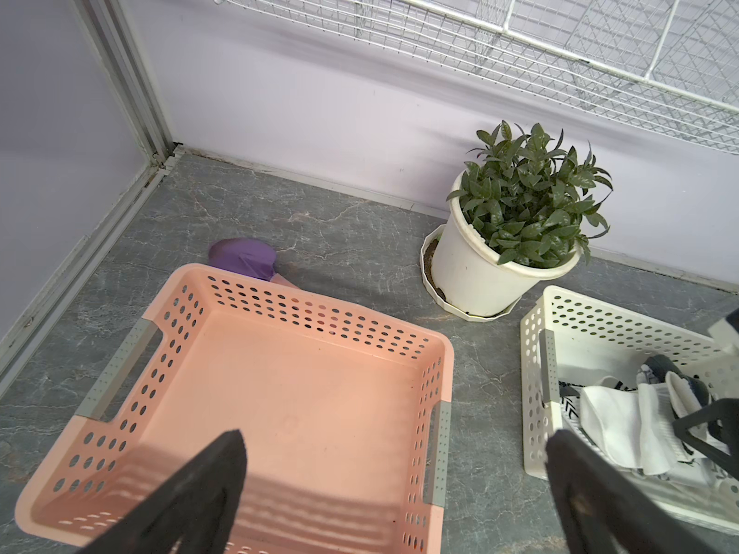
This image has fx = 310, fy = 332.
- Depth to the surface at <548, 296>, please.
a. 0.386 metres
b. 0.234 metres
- a
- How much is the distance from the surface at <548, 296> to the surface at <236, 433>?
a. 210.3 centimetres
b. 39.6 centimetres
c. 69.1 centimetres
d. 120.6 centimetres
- b
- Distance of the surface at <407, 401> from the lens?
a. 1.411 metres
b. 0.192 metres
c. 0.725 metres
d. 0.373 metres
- d
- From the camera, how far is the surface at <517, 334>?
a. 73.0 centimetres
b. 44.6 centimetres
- b
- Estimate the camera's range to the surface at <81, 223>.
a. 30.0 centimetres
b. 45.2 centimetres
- b
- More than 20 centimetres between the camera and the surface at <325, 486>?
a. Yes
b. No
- a
